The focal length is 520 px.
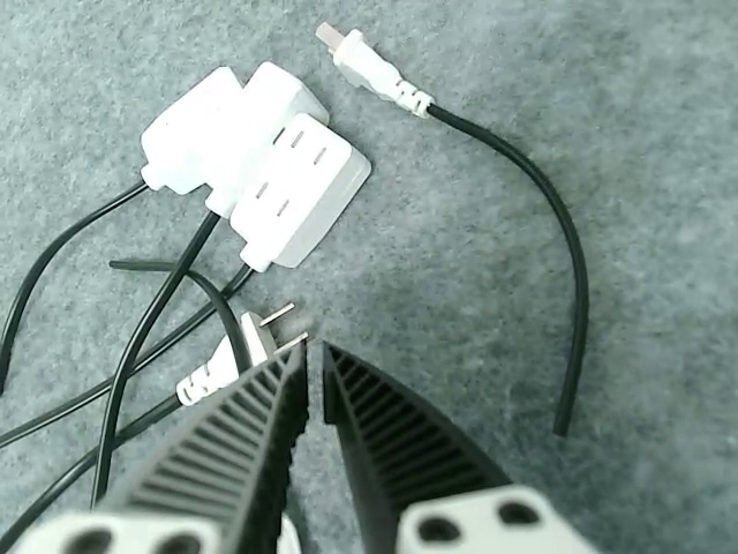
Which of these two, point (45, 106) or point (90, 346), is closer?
point (90, 346)

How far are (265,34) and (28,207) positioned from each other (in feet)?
0.40

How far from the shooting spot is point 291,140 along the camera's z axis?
0.16m

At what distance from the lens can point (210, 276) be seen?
17.6 centimetres

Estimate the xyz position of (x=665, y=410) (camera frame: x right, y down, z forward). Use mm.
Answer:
(72, 33, 124)

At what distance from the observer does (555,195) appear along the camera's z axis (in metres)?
0.14

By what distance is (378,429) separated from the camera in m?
0.09

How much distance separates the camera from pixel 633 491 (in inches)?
4.79

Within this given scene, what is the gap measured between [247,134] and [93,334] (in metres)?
0.09

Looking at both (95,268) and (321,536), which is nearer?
(321,536)

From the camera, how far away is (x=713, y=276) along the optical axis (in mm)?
126

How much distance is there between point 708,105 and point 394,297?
0.309ft

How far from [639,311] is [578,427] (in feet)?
0.11

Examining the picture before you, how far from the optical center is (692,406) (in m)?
0.12

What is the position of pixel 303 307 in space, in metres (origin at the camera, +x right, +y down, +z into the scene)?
(-0.017, 0.011, 0.160)

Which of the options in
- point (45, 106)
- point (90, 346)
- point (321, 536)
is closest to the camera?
point (321, 536)

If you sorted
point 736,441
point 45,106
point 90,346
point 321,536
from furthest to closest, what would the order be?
point 45,106 → point 90,346 → point 321,536 → point 736,441

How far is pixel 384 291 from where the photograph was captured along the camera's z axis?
0.15 m

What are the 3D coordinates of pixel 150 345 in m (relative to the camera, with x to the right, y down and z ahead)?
(-0.070, 0.025, 0.178)

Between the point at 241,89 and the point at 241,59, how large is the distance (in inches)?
1.26

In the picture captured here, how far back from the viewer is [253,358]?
0.15 metres

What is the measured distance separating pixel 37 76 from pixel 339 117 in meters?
0.16
